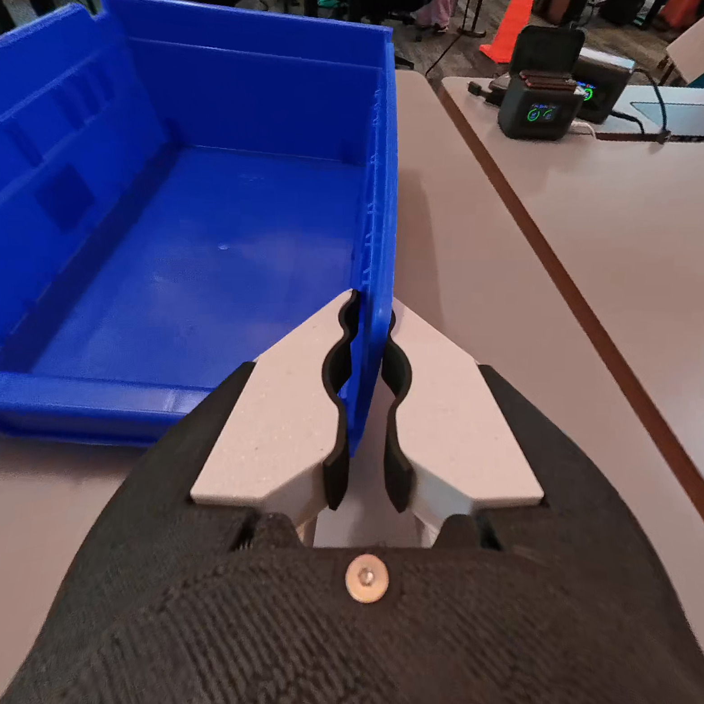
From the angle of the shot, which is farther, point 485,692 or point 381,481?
point 381,481

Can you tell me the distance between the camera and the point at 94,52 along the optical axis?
242 millimetres

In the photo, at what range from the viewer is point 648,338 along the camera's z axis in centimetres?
24.2

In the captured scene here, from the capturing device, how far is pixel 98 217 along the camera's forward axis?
26.1 centimetres

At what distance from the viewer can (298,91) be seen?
283 millimetres

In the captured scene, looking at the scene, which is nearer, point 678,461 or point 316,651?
point 316,651

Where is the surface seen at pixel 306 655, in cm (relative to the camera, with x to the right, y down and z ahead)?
(-0.5, 3.5, 4.6)

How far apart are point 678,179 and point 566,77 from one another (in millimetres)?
165

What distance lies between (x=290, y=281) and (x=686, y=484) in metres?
0.253

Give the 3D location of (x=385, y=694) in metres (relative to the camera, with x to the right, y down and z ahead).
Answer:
(0.004, 0.038, 0.043)

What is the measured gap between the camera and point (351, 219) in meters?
0.284

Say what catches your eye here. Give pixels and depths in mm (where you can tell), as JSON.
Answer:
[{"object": "empty blue bin", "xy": [379, 222], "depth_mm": 138}, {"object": "orange cone", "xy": [514, 21]}]

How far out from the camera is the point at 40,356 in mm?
204

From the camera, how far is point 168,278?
240 mm

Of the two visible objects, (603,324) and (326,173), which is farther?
(326,173)

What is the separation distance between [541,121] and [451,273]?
27.0 cm

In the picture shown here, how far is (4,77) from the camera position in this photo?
0.630 feet

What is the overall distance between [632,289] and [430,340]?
10.27 inches
